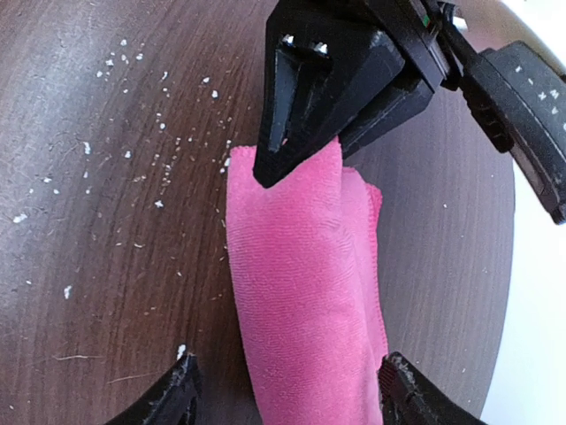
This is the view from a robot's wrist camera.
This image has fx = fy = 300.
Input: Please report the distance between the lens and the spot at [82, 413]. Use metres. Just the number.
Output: 0.103
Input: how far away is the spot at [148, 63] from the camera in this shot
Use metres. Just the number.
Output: 0.136
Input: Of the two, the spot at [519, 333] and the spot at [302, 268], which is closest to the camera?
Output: spot at [302, 268]
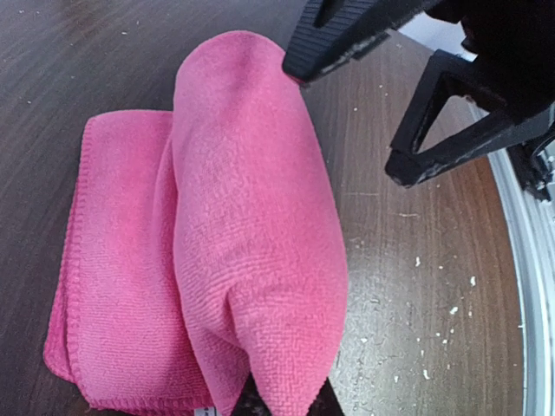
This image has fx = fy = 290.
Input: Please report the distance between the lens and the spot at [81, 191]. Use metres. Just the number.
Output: 0.118
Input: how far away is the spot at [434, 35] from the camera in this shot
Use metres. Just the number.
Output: 0.368
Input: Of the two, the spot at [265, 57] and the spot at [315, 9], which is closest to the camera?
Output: spot at [315, 9]
